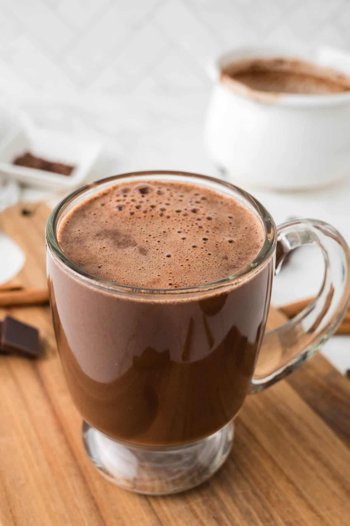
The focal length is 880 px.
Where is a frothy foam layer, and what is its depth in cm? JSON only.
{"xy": [160, 234], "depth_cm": 33.7}
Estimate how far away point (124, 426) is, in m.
0.337
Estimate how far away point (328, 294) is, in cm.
36.7
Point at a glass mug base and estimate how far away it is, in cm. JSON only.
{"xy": [157, 461], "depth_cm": 36.5}
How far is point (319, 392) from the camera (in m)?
0.405
